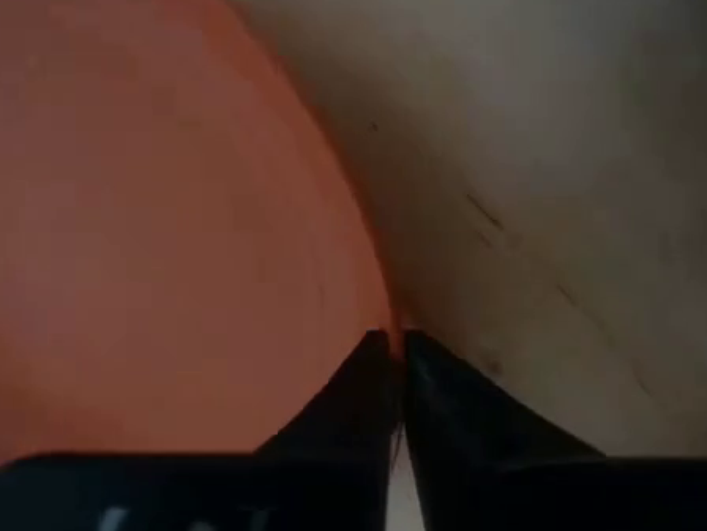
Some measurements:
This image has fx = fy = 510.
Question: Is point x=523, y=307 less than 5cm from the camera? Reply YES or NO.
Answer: NO.

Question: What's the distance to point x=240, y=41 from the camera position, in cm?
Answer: 11.7cm.

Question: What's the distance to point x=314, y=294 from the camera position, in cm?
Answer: 12.4cm.

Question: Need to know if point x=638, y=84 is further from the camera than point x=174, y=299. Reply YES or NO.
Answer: NO.

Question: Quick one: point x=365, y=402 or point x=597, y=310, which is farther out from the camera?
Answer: Point x=597, y=310.

